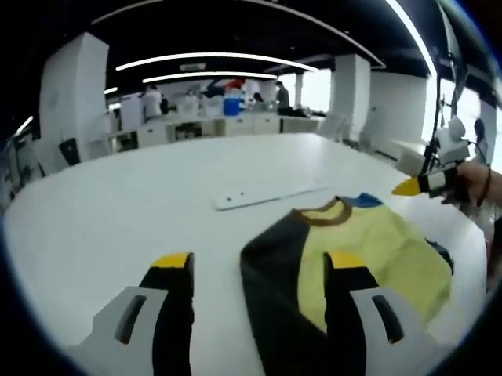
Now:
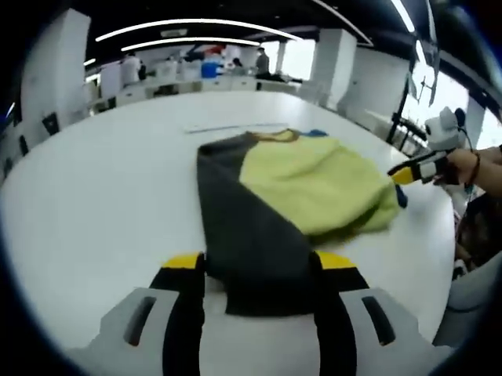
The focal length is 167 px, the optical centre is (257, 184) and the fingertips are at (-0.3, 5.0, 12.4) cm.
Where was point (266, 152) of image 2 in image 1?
[321, 246]
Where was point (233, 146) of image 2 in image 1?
[284, 242]
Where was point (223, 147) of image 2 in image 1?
[271, 245]
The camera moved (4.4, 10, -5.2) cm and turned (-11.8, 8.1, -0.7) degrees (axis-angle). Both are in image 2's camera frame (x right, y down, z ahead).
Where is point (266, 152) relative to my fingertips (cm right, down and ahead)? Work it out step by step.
Match in image 1: (321, 246)
Lens distortion: too large to triangulate
Depth ~ 28.8 cm
Right of the camera = (x - centre x) * depth / focal length = (266 - 257) * 28.8 / 167 = 1.6 cm
Down from the camera = (y - centre y) * depth / focal length = (152 - 184) * 28.8 / 167 = -5.5 cm
Offset = (right, down, depth) - fingertips = (1.6, -5.5, 28.8) - (-0.3, 5.0, 12.4) = (1.9, -10.5, 16.4) cm
Between the fingers? no
